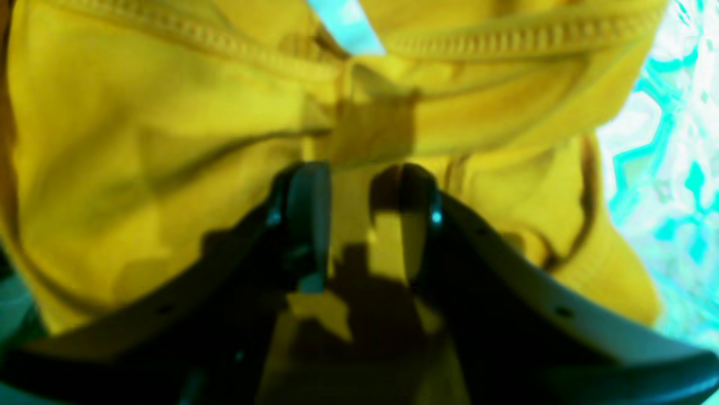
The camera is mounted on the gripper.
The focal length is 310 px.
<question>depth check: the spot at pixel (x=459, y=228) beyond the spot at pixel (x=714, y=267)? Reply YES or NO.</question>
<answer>NO</answer>
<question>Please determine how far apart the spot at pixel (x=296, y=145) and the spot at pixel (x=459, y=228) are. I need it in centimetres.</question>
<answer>Roughly 5.8cm in a straight line.</answer>
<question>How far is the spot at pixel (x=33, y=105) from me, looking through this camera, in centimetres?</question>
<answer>Looks like 8.7cm.</answer>
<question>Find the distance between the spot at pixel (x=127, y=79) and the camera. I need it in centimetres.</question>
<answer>That's 9.1cm.</answer>
